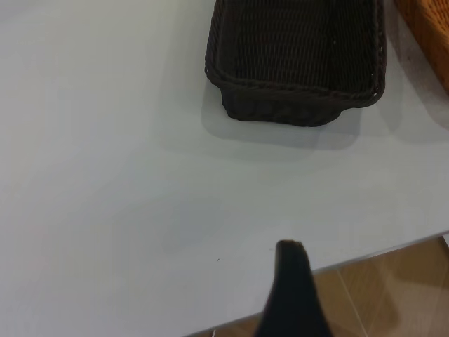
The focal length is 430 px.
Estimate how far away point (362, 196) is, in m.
0.515
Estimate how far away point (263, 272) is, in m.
0.473
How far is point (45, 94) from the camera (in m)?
0.583
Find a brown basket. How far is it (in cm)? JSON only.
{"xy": [295, 62], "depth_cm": 58.6}
